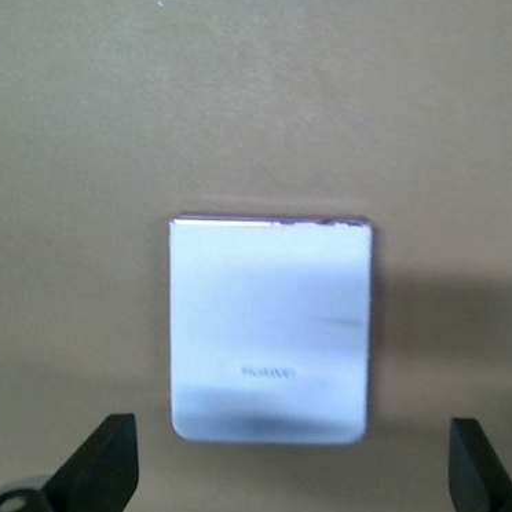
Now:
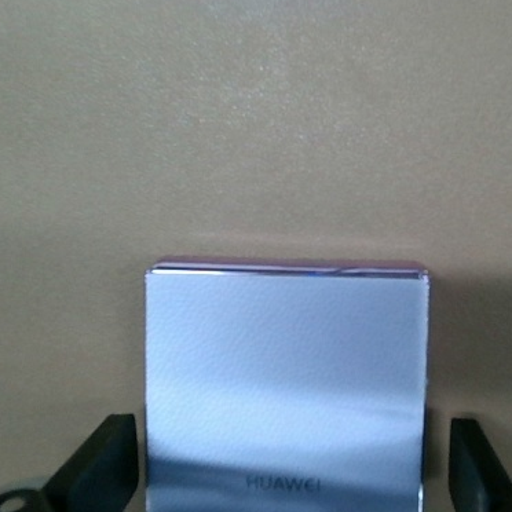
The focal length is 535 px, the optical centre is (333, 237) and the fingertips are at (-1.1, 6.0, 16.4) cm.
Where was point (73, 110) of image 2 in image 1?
[111, 104]
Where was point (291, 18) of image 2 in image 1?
[274, 37]
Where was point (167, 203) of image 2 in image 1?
[182, 173]
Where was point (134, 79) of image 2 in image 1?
[157, 81]
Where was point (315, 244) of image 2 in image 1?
[292, 204]
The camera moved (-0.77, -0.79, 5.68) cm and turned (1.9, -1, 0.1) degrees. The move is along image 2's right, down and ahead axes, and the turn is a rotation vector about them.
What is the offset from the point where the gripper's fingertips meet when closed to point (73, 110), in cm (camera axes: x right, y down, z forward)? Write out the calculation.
Match in image 1: (111, 104)
Lens distortion: small
With the camera's turn undone = (111, 104) rotated by (-1.9, 1, -0.1) degrees = (123, 124)
Parallax in x = 123 - 73 = 50 px
Pixels from centre = 123 - 333 = -210 px
Depth = (focal length * move right - pixels from centre * move ahead) / parallax = (535 * (-0.77) - (-210) * 5.68) / 50 = (-411.95 - (-1192.8)) / 50 = 780.85 / 50 = 15.6 cm
Right of the camera = (x - centre x) * depth / focal length = (73 - 333) * 15.6 / 535 = -7.6 cm
Down from the camera = (y - centre y) * depth / focal length = (110 - 237) * 15.6 / 535 = -3.7 cm
From the fingertips = (right, down, depth) - fingertips = (-7.6, -3.7, 15.6) - (-1.1, 6.0, 16.4) = (-6.5, -9.7, -0.8) cm
Between the fingers? no
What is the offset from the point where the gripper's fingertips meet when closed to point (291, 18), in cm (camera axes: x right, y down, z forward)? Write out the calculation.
Match in image 1: (274, 37)
Lens distortion: small
With the camera's turn undone = (274, 37) rotated by (-1.9, 1, -0.1) degrees = (284, 57)
Parallax in y = 57 - 18 = 39 px
Pixels from centre = 57 - 237 = -180 px
Depth = (focal length * move down - pixels from centre * move ahead) / parallax = (535 * (-0.79) - (-180) * 5.68) / 39 = (-422.65 - (-1022.4)) / 39 = 599.75 / 39 = 15.4 cm
Right of the camera = (x - centre x) * depth / focal length = (291 - 333) * 15.4 / 535 = -1.2 cm
Down from the camera = (y - centre y) * depth / focal length = (18 - 237) * 15.4 / 535 = -6.3 cm
From the fingertips = (right, down, depth) - fingertips = (-1.2, -6.3, 15.4) - (-1.1, 6.0, 16.4) = (-0.1, -12.3, -1.0) cm
Between the fingers? no
